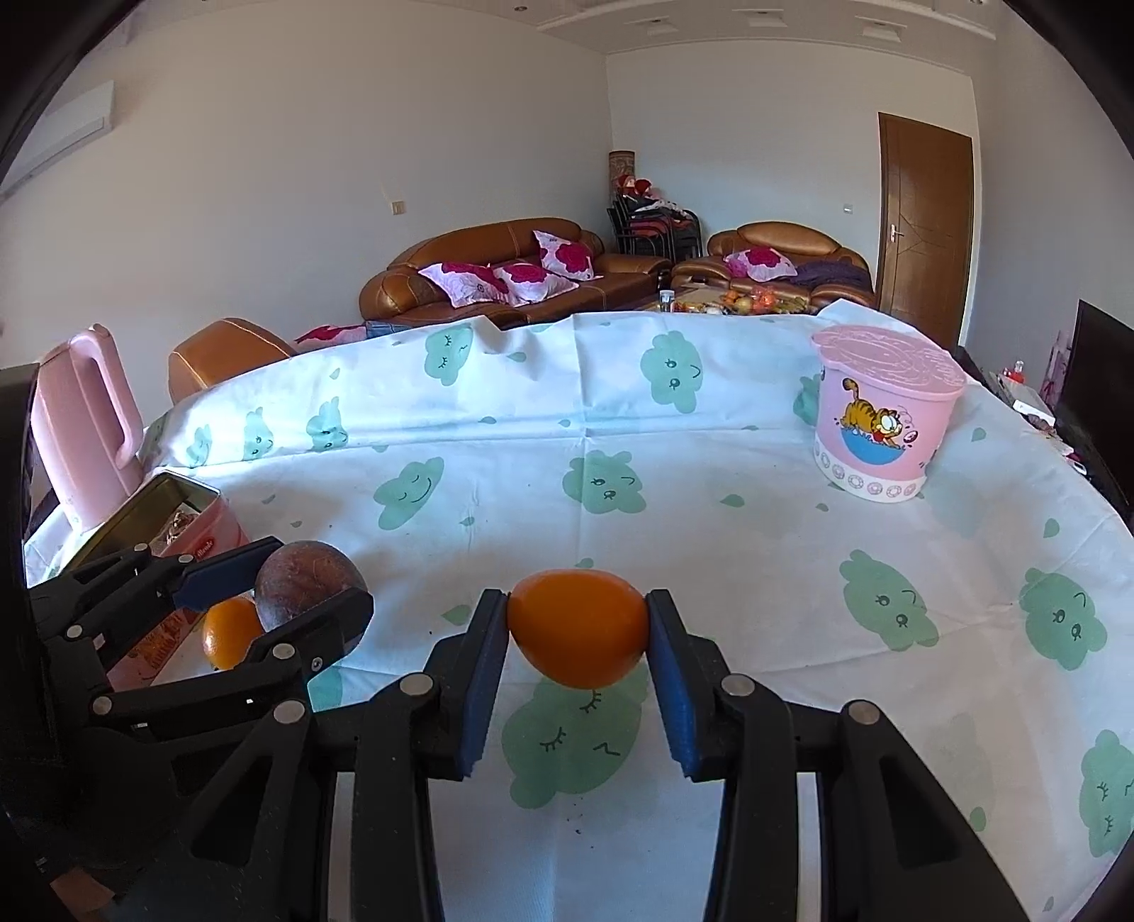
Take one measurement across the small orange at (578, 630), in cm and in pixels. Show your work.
Real size ≈ 3.2 cm
Opposite edges: (578, 569), (578, 689)
Size in the image = 689 − 569 = 120 px
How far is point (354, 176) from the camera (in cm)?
178.8
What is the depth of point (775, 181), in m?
2.77
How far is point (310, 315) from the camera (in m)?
1.94
